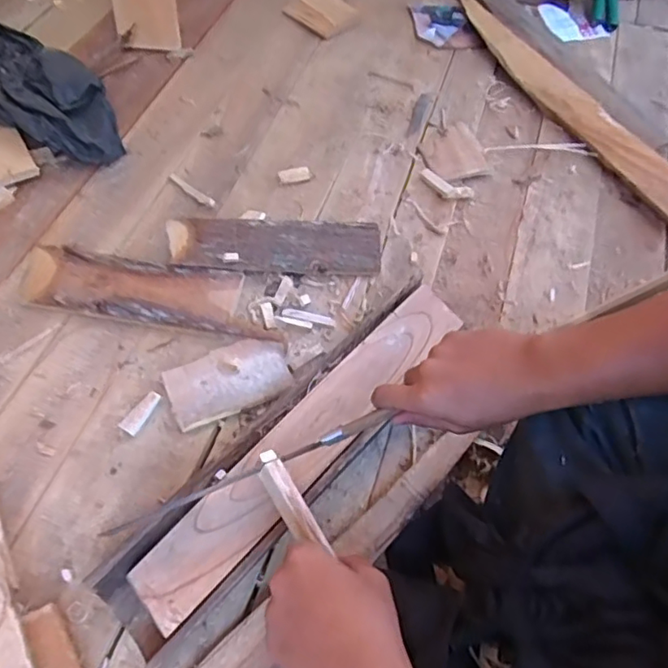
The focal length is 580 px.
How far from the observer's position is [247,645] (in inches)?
18.29

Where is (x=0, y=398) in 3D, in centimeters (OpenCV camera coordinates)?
(-34.5, 6.7, 59.6)

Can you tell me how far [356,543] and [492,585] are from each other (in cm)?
13.8

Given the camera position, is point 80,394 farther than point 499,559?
Yes

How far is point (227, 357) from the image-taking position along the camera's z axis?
61.3cm

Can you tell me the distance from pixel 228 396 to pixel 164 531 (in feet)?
0.50

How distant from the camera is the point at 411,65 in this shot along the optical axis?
3.009 feet

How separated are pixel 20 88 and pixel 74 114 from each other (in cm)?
7.6

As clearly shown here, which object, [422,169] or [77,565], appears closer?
[77,565]

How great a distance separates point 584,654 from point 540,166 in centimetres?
62.9

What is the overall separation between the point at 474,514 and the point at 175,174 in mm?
594

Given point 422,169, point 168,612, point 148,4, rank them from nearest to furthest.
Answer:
point 168,612, point 422,169, point 148,4

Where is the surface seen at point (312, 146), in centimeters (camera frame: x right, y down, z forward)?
(-3.0, -26.3, 80.6)

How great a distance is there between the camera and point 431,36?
95.3 centimetres

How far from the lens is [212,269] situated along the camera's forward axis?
666mm

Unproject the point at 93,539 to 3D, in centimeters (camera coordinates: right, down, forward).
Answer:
(-21.8, 18.5, 52.3)

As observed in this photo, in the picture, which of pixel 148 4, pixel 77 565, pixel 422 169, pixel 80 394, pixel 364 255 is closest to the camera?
pixel 77 565

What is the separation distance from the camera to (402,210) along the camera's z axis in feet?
2.46

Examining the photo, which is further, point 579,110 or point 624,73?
point 624,73

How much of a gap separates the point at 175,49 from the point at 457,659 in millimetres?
927

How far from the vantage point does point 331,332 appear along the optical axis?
25.32 inches

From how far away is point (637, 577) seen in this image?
0.35 m

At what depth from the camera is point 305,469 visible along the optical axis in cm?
51.5
